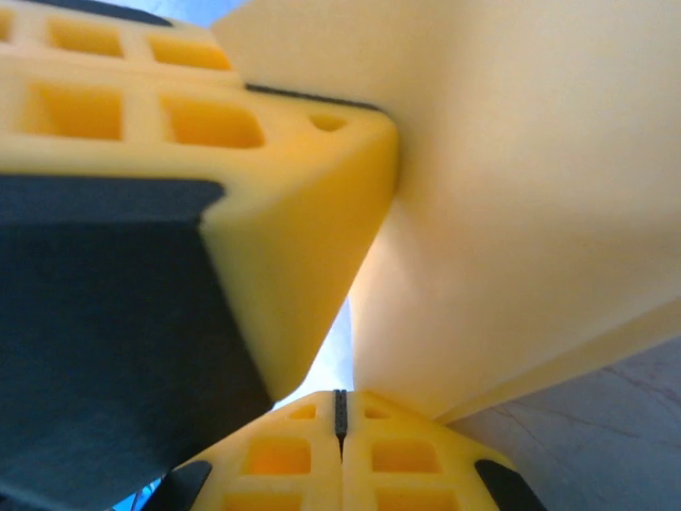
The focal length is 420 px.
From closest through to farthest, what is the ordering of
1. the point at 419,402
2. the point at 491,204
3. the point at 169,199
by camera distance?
the point at 169,199 → the point at 491,204 → the point at 419,402

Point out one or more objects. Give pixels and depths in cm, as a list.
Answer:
- paper [532,213]: 5.2 cm

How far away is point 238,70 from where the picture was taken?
0.051 m

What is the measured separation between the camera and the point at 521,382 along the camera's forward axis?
0.203ft

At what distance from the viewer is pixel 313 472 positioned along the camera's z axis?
6.0 centimetres

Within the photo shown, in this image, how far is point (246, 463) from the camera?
6.5cm

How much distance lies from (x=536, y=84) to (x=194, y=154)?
0.126 ft

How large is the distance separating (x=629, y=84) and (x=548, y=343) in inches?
1.28

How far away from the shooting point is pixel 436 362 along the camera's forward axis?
7.4 cm

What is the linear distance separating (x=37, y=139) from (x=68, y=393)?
0.022 metres

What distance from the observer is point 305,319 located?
4.8cm

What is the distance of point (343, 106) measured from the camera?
0.055 metres

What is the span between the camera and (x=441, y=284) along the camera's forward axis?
6.8cm

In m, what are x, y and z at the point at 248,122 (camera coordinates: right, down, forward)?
(-0.010, -0.015, 0.048)

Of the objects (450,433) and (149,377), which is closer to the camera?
(149,377)

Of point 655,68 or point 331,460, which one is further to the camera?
point 331,460

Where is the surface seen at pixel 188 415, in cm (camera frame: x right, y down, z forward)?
(-1.7, 1.8, 4.8)

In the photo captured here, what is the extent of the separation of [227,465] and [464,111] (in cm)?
6.1
